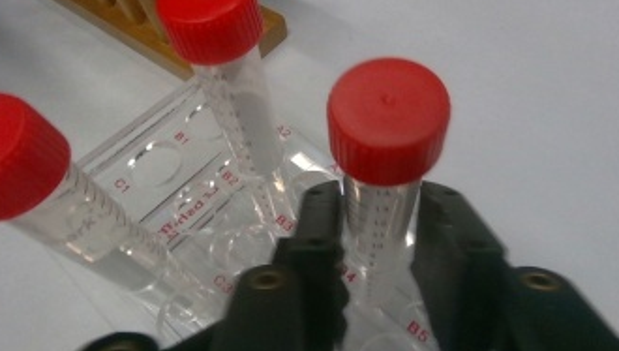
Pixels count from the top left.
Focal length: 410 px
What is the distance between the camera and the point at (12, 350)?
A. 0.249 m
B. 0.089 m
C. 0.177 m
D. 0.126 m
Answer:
C
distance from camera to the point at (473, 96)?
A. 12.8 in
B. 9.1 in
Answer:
B
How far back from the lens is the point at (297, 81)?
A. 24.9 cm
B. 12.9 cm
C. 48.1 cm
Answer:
A
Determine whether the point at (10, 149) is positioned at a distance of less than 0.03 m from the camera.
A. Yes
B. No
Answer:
B
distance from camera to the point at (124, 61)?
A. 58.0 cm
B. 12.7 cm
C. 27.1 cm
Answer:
C
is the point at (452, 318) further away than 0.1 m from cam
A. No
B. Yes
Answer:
A
